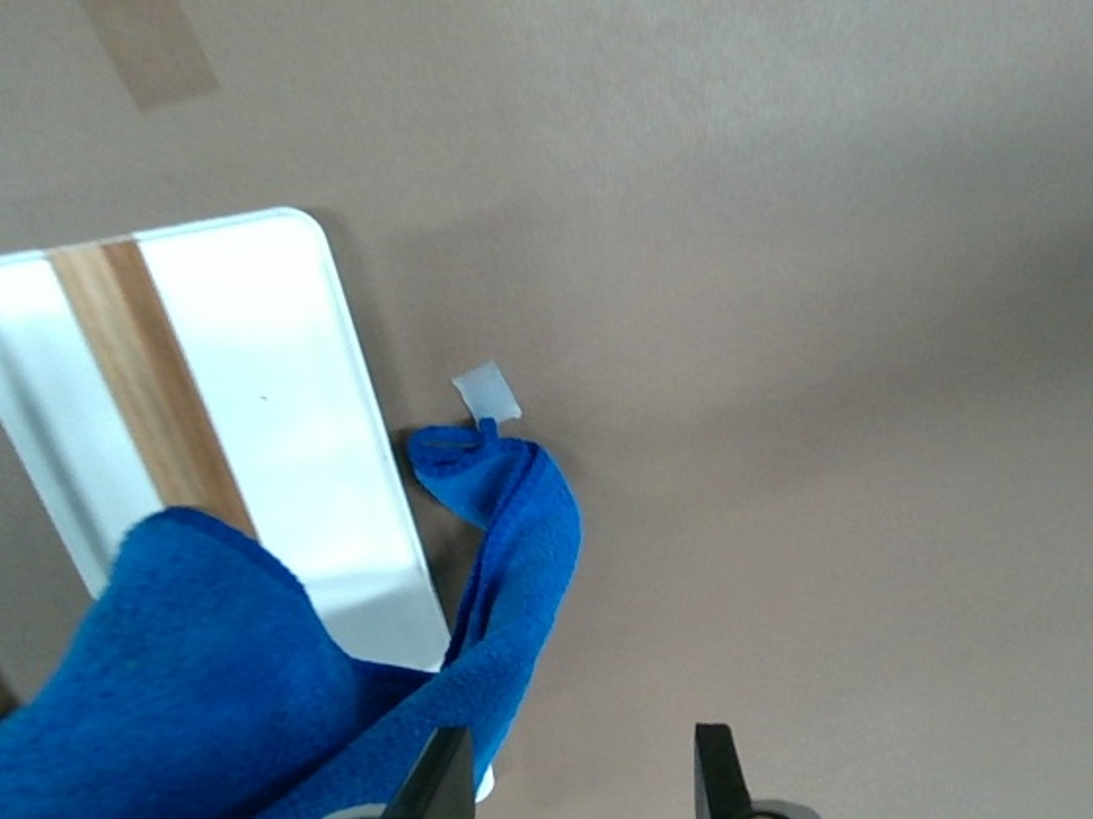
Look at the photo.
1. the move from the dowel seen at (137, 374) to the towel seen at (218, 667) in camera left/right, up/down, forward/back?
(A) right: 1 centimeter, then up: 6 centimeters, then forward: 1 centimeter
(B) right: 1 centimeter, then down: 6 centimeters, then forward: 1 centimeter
(B) right: 1 centimeter, then down: 6 centimeters, then forward: 1 centimeter
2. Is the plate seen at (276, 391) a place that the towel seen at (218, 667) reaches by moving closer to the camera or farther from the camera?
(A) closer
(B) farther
(B) farther
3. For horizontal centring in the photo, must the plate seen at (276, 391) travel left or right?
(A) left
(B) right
(B) right
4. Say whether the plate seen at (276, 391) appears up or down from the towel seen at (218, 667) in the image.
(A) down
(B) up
(B) up
